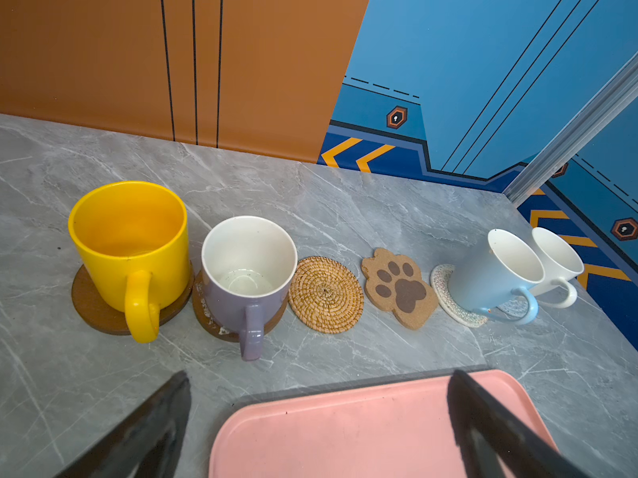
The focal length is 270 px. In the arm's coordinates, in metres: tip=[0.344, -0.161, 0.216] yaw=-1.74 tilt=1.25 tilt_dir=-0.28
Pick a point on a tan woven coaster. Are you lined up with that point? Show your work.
Tan woven coaster: pixel (326, 295)
Spot straight below the gripper: (243, 463)
Gap right in the image ≈ 0.076 m
Gap up in the image ≈ 0.164 m
Image right, in the arm's axes = (cos(yaw), sin(yaw)) = (cos(-1.74), sin(-1.74)) = (-0.168, -0.986)
Image up, in the arm's axes = (-sin(yaw), cos(yaw)) = (0.986, -0.168)
Move = gap right * image right + gap up * image up = 0.076 * (-0.168, -0.986) + 0.164 * (0.986, -0.168) = (0.149, -0.102) m
New position = tip + move = (0.344, -0.161) + (0.149, -0.102) = (0.493, -0.263) m
Length of the move = sqrt(0.149^2 + (-0.102)^2) = 0.181 m
Lined up (within 0.02 m)? 0.181 >= 0.02, so no
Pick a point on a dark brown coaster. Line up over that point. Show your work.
Dark brown coaster: pixel (91, 308)
Spot straight below the gripper: (243, 463)
Gap right in the image ≈ -0.164 m
Gap up in the image ≈ 0.105 m
Image right, in the arm's axes = (cos(yaw), sin(yaw)) = (cos(-1.74), sin(-1.74)) = (-0.168, -0.986)
Image up, in the arm's axes = (-sin(yaw), cos(yaw)) = (0.986, -0.168)
Move = gap right * image right + gap up * image up = -0.164 * (-0.168, -0.986) + 0.105 * (0.986, -0.168) = (0.131, 0.144) m
New position = tip + move = (0.344, -0.161) + (0.131, 0.144) = (0.475, -0.017) m
Length of the move = sqrt(0.131^2 + 0.144^2) = 0.195 m
Lined up before moving (within 0.02 m)? 0.195 >= 0.02, so no
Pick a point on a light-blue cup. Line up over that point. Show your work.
Light-blue cup: pixel (493, 273)
Spot straight below the gripper: (243, 463)
Gap right in the image ≈ 0.275 m
Gap up in the image ≈ 0.177 m
Image right, in the arm's axes = (cos(yaw), sin(yaw)) = (cos(-1.74), sin(-1.74)) = (-0.168, -0.986)
Image up, in the arm's axes = (-sin(yaw), cos(yaw)) = (0.986, -0.168)
Move = gap right * image right + gap up * image up = 0.275 * (-0.168, -0.986) + 0.177 * (0.986, -0.168) = (0.128, -0.301) m
New position = tip + move = (0.344, -0.161) + (0.128, -0.301) = (0.472, -0.462) m
Length of the move = sqrt(0.128^2 + (-0.301)^2) = 0.327 m
Lined up before moving (within 0.02 m)? 0.327 >= 0.02, so no
